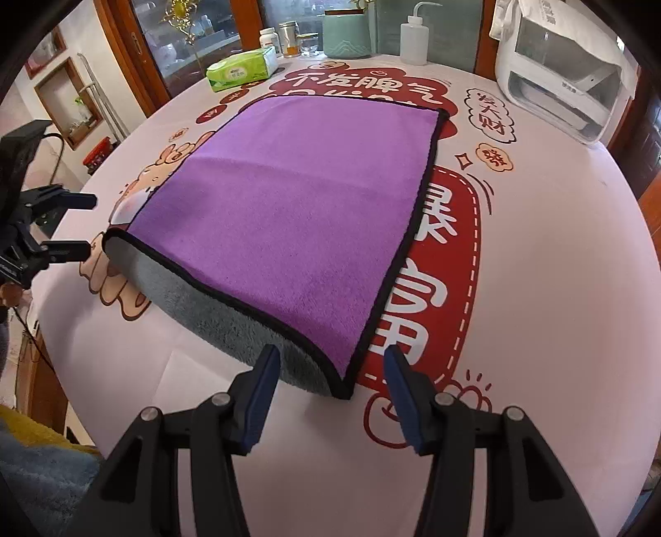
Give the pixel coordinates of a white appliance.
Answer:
(566,78)

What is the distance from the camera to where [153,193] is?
0.24 meters

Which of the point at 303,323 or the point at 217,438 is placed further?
the point at 303,323

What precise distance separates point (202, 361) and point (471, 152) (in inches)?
13.20

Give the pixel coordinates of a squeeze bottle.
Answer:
(413,37)

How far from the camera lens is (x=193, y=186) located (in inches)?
9.24

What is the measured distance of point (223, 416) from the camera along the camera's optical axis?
7.0 centimetres

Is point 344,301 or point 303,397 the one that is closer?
point 303,397

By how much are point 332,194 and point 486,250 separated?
0.14m

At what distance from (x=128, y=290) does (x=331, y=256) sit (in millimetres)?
204

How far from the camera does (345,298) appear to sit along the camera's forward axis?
167 mm

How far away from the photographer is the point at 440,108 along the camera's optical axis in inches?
10.49

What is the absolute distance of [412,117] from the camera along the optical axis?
0.25 meters

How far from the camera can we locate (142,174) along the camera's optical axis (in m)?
0.28

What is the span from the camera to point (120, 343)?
6.68 inches

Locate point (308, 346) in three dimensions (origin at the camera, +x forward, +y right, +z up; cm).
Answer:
(12.7, -1.2, -3.2)

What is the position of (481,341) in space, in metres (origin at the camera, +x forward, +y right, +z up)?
(0.147, 0.102, -0.039)

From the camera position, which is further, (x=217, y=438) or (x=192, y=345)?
(x=192, y=345)

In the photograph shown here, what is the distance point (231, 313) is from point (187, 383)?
0.230ft
